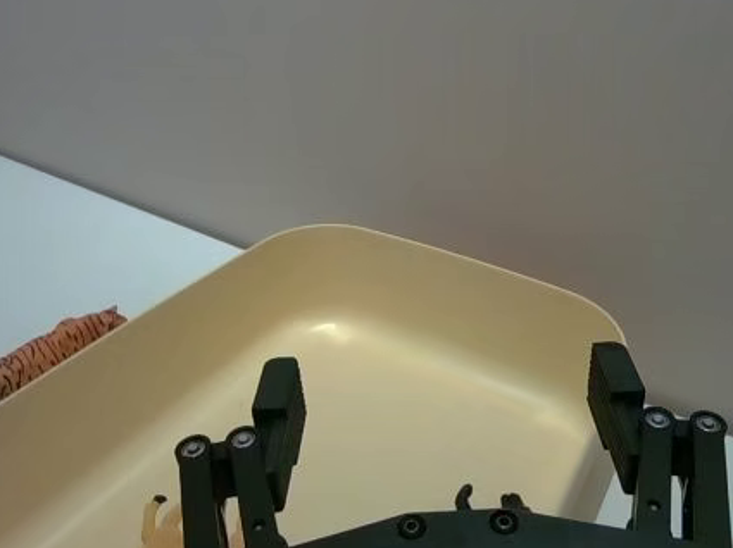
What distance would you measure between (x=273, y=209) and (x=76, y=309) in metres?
0.166

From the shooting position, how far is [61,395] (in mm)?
363

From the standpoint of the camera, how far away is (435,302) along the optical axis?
450mm

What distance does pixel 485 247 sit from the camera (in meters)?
0.445

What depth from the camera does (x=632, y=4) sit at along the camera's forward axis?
309mm

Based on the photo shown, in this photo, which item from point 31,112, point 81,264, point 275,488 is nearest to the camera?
point 275,488

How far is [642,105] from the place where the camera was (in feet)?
1.090

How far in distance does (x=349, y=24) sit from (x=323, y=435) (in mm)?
251

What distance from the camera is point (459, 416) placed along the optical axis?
16.53 inches

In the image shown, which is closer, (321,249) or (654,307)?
(654,307)

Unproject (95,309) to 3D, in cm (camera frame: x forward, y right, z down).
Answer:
(53.9, -20.5, 2.6)

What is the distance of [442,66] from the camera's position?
392 mm

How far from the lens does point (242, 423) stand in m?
0.427

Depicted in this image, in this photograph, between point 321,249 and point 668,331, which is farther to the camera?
point 321,249

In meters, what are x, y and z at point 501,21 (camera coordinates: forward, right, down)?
(0.354, 0.072, -0.137)

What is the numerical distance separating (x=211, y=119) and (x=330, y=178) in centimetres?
11.8

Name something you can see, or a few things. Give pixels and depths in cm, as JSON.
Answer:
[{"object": "tiger", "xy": [54, 345], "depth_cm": 42.8}, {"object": "box", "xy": [395, 290], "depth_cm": 46.5}]

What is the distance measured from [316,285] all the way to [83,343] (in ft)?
0.495
